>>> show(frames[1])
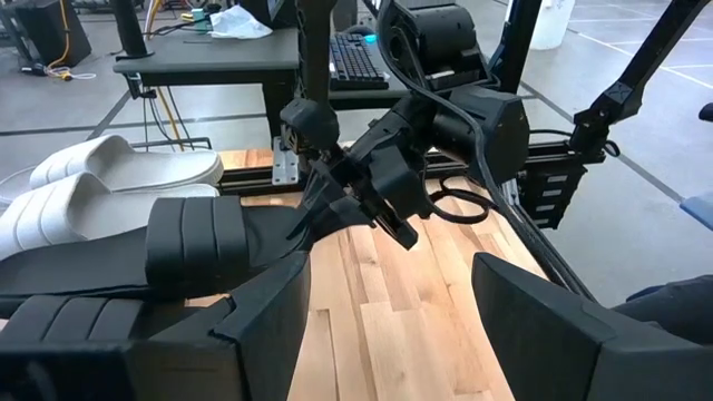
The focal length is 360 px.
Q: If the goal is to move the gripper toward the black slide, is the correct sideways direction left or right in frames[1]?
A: left
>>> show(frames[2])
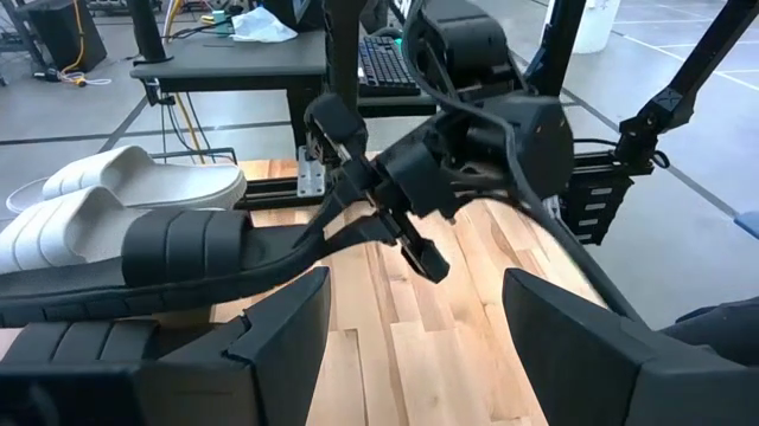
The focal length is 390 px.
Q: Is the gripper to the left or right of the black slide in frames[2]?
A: right
